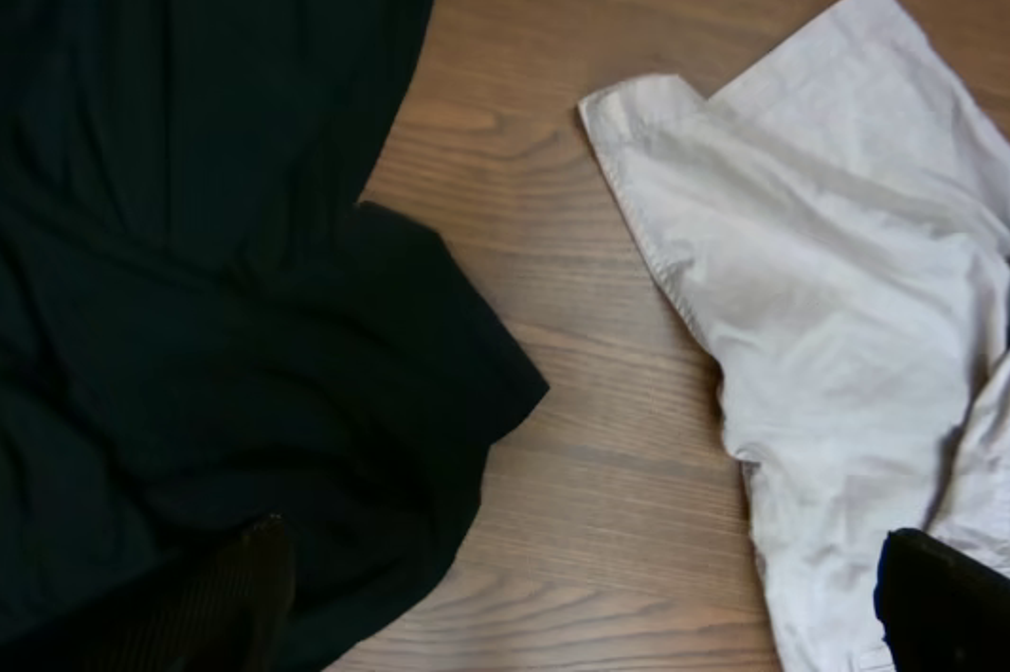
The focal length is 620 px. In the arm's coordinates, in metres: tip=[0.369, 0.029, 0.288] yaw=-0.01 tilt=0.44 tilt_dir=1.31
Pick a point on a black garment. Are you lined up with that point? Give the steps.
Black garment: pixel (252, 358)
Spot straight below the gripper: (534, 374)
Gap right in the image ≈ -0.157 m
Gap up in the image ≈ 0.012 m
Image right, in the arm's axes = (cos(yaw), sin(yaw)) = (cos(-0.01), sin(-0.01)) = (1.000, -0.010)
Image up, in the arm's axes = (-sin(yaw), cos(yaw)) = (0.010, 1.000)
Move = gap right × image right + gap up × image up = -0.157 × (1.000, -0.010) + 0.012 × (0.010, 1.000) = (-0.157, 0.014) m
Goal = tip + move = (0.369, 0.029) + (-0.157, 0.014) = (0.212, 0.043) m
Length of the move = √((-0.157)² + 0.014²) = 0.158 m
Lined up (within 0.02 m)? 0.158 ≥ 0.02, so no
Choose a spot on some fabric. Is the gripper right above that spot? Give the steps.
Fabric: pixel (925, 292)
Spot straight below the gripper: (534, 374)
Gap right in the image ≈ 0.262 m
Gap up in the image ≈ 0.055 m
Image right, in the arm's axes = (cos(yaw), sin(yaw)) = (cos(-0.01), sin(-0.01)) = (1.000, -0.010)
Image up, in the arm's axes = (-sin(yaw), cos(yaw)) = (0.010, 1.000)
Move = gap right × image right + gap up × image up = 0.262 × (1.000, -0.010) + 0.055 × (0.010, 1.000) = (0.263, 0.052) m
Goal = tip + move = (0.369, 0.029) + (0.263, 0.052) = (0.632, 0.081) m
Length of the move = √(0.263² + 0.052²) = 0.268 m
Lined up (within 0.02 m)? 0.268 ≥ 0.02, so no
